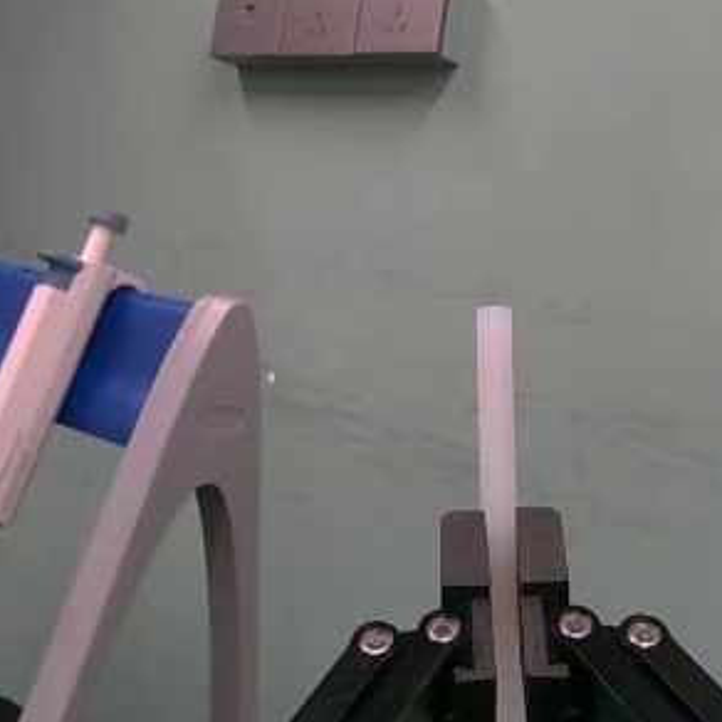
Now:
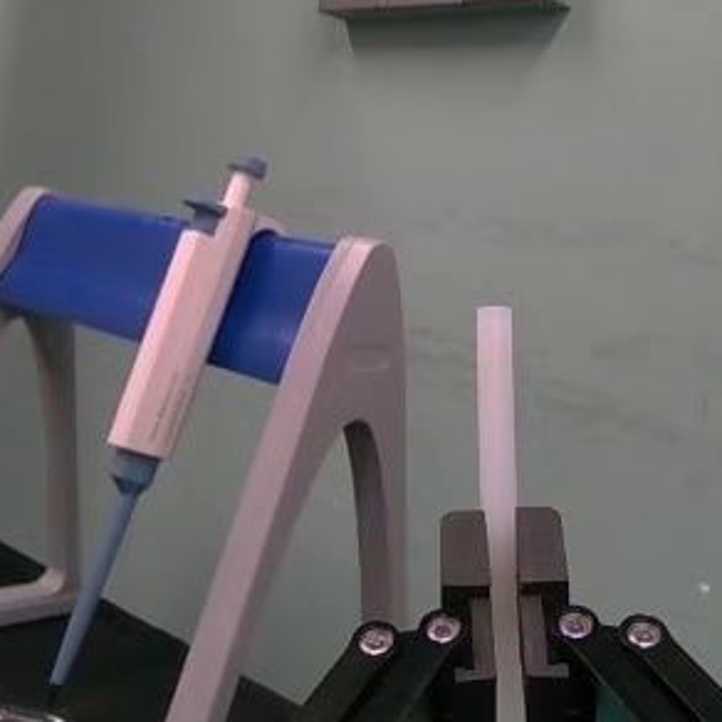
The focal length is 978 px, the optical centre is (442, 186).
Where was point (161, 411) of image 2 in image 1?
[2, 474]
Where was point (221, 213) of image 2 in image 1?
[77, 268]
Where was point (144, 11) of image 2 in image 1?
[32, 46]
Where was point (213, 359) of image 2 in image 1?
[62, 419]
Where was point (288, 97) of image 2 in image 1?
[175, 141]
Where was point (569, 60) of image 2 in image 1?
[456, 116]
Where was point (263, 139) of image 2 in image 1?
[148, 183]
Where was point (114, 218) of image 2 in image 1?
out of view
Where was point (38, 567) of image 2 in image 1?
out of view
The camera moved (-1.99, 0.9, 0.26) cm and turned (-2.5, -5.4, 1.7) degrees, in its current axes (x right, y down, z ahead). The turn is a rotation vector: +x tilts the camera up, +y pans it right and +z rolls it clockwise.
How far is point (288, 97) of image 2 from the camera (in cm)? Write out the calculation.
In image 1: (175, 141)
Lens distortion: small
With the camera's turn undone = (175, 141) rotated by (2.5, 5.4, -1.7) degrees = (269, 106)
Parallax in x = 269 − 288 = -19 px
Pixels from centre = 269 − 442 = -173 px
Depth = (focal length × move right − pixels from centre × move ahead) / parallax = (978 × (-1.99) − (-173) × 0.26) / (-19) = (-1946.22 − (-44.98)) / (-19) = -1901.24 / (-19) = 100.1 cm
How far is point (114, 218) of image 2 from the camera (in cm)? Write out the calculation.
In image 1: out of view, so can't triangulate
Estimated depth ≈ 54.5 cm
